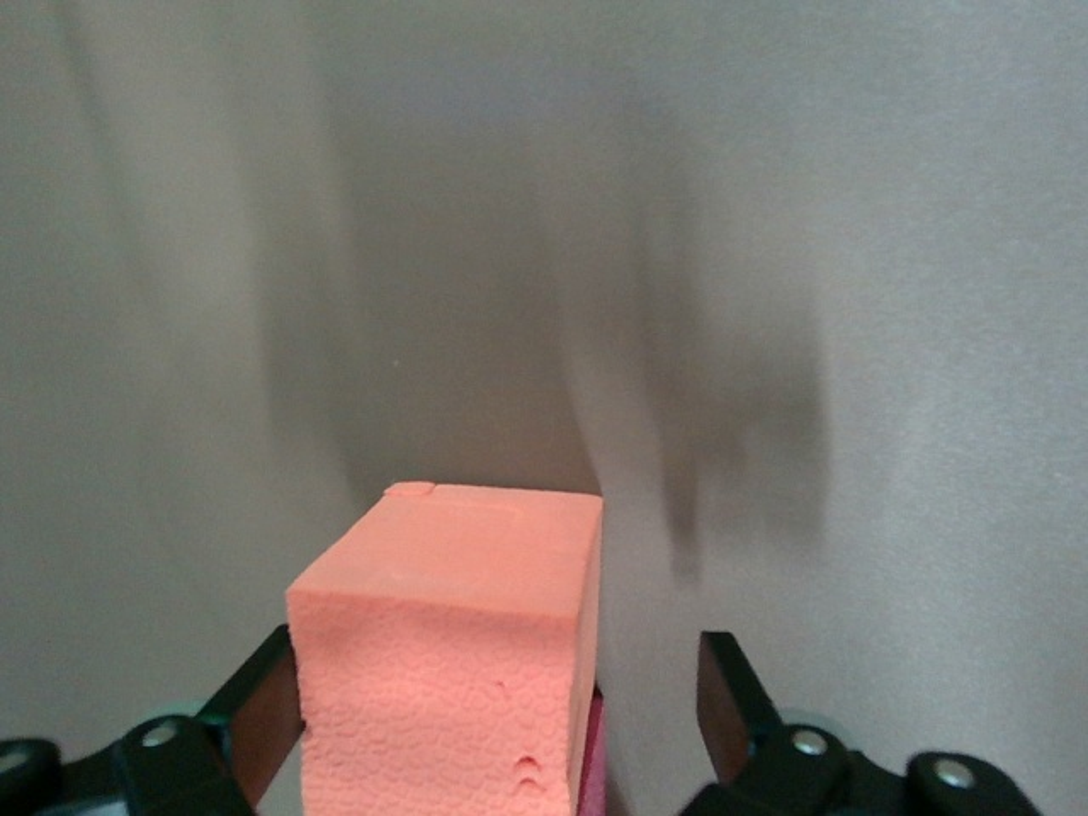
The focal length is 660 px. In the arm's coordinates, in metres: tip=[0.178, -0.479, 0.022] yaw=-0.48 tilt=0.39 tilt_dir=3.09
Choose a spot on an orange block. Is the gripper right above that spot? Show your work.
Orange block: pixel (444, 621)
Going straight down, the gripper lands at: (508, 664)
Gap right in the image ≈ 0.002 m
Gap up in the image ≈ 0.030 m
Image right, in the arm's axes = (cos(yaw), sin(yaw)) = (cos(-0.48), sin(-0.48)) = (0.887, -0.462)
Image up, in the arm's axes = (-sin(yaw), cos(yaw)) = (0.462, 0.887)
Move = gap right * image right + gap up * image up = 0.002 * (0.887, -0.462) + 0.030 * (0.462, 0.887) = (0.016, 0.026) m
Target = tip + move = (0.178, -0.479) + (0.016, 0.026) = (0.194, -0.453) m
Length of the move = sqrt(0.016^2 + 0.026^2) = 0.031 m
Lined up (within 0.02 m)? 0.031 >= 0.02, so no
